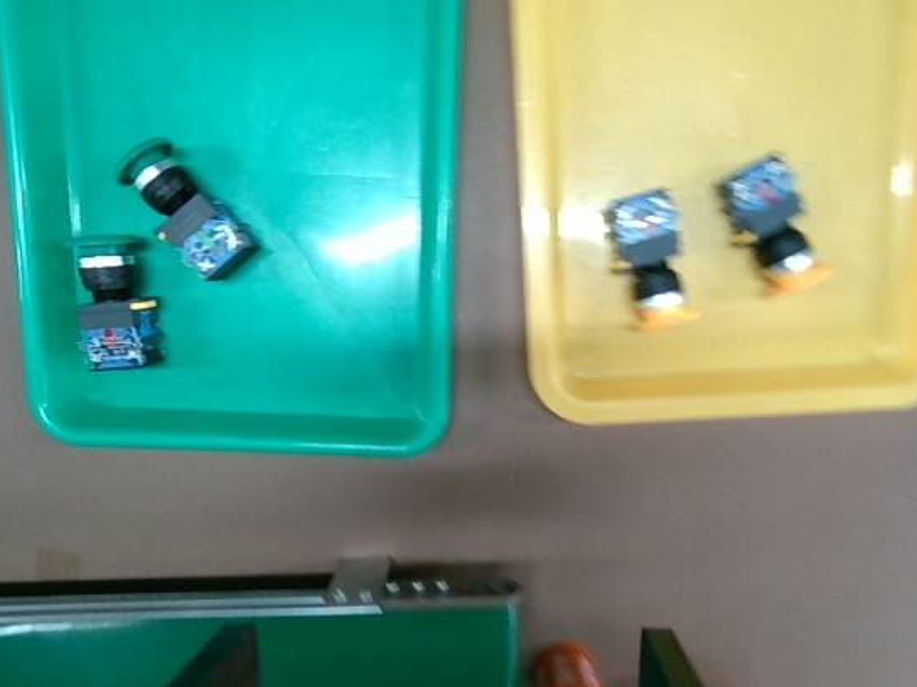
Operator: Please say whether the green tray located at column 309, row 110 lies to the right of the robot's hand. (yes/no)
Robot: no
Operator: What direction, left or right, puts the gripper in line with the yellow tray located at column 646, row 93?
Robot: To center on the yellow tray located at column 646, row 93, the arm must translate right.
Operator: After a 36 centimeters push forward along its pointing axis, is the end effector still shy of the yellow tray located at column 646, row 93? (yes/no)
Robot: no
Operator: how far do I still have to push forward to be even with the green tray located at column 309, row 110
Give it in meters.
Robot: The forward offset of the green tray located at column 309, row 110 from the gripper's fingertips along the tool axis is 0.248 meters.
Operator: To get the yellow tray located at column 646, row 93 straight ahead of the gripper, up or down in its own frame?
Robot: To aim directly at the yellow tray located at column 646, row 93, the end effector must shift, in its own frame, up.
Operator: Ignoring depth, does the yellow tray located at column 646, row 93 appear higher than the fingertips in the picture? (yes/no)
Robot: Yes.
